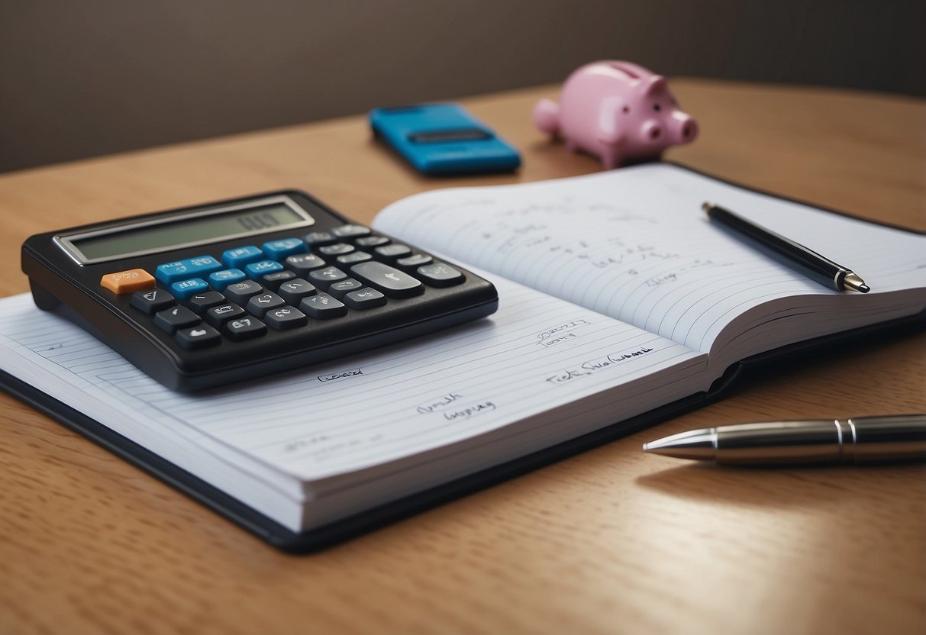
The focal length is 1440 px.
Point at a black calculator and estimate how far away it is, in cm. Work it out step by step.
Pixel: (244, 287)
Endpoints: (30, 283), (496, 294)
Apparent span = sqrt((496 - 30)^2 + (294 - 283)^2) = 466 px
Actual span: about 16.2 cm
Distance = focal length * actual span / apparent span = 1440 * 16.2 / 466 = 50.1 cm
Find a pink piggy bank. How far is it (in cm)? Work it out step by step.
Pixel: (617, 114)
Endpoints: (537, 104), (696, 123)
Apparent span = sqrt((696 - 537)^2 + (123 - 104)^2) = 160 px
Actual span: about 8.6 cm
Distance = focal length * actual span / apparent span = 1440 * 8.6 / 160 = 77.4 cm
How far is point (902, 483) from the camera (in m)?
0.451
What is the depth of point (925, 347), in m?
0.544
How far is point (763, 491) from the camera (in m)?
0.445
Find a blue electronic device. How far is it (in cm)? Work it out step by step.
Pixel: (442, 139)
Endpoints: (369, 118), (520, 161)
Apparent span = sqrt((520 - 369)^2 + (161 - 118)^2) = 157 px
Actual span: about 8.7 cm
Distance = focal length * actual span / apparent span = 1440 * 8.7 / 157 = 79.8 cm
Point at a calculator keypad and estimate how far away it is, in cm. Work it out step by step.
Pixel: (287, 285)
Endpoints: (131, 304), (462, 274)
Apparent span = sqrt((462 - 131)^2 + (304 - 274)^2) = 332 px
Actual span: about 11.5 cm
Distance = focal length * actual span / apparent span = 1440 * 11.5 / 332 = 49.9 cm
